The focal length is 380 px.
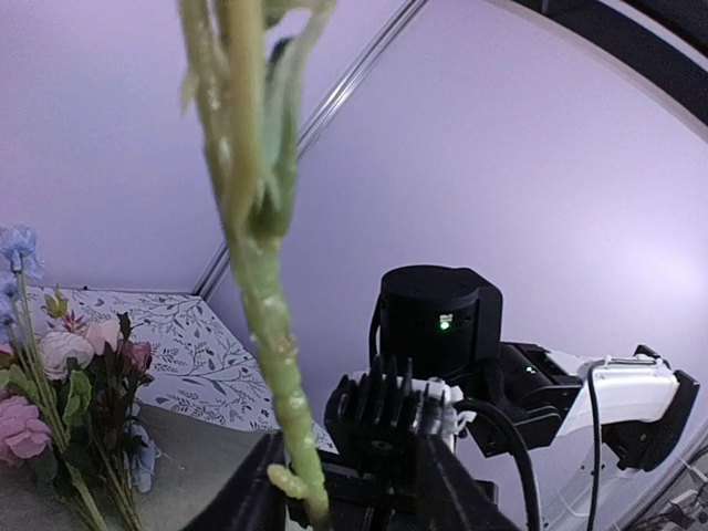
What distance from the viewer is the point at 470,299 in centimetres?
19.7

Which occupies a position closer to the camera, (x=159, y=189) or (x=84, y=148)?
(x=84, y=148)

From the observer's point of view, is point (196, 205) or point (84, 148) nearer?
point (84, 148)

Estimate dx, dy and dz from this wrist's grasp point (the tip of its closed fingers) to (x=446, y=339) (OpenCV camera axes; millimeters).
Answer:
(51, -9, 103)

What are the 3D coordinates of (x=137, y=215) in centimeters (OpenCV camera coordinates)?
(-35.3, -7.5, 55.5)

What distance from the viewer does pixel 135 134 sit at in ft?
1.51

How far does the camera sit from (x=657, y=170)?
0.54 meters

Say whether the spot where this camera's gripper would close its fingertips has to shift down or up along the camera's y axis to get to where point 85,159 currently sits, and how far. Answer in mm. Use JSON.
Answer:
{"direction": "up", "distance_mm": 190}

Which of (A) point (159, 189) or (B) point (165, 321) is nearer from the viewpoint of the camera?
(A) point (159, 189)

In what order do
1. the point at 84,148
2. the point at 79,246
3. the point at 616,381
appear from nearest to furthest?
the point at 616,381 → the point at 84,148 → the point at 79,246

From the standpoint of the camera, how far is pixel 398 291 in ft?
0.66

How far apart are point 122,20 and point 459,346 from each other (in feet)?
1.62

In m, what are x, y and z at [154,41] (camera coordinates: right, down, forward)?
(-0.255, -0.285, 0.388)

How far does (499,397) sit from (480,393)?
13mm

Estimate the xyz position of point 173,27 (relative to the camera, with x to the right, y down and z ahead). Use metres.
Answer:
(-0.234, -0.307, 0.394)

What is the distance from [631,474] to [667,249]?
0.44 meters

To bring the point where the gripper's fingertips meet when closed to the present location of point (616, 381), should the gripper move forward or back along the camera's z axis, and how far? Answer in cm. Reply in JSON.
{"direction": "forward", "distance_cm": 15.6}

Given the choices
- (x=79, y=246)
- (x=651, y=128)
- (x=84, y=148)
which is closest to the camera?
(x=84, y=148)

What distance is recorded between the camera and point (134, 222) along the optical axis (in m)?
0.56

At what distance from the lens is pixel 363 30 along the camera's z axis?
0.68m

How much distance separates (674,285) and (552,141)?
1.185 ft

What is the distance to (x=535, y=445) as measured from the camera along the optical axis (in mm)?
215

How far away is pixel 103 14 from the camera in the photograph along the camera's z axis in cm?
30.9

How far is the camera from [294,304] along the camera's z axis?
75.8 cm

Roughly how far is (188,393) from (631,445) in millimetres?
589

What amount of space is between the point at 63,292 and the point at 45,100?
297 mm

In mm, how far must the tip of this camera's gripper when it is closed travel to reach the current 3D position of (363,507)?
77
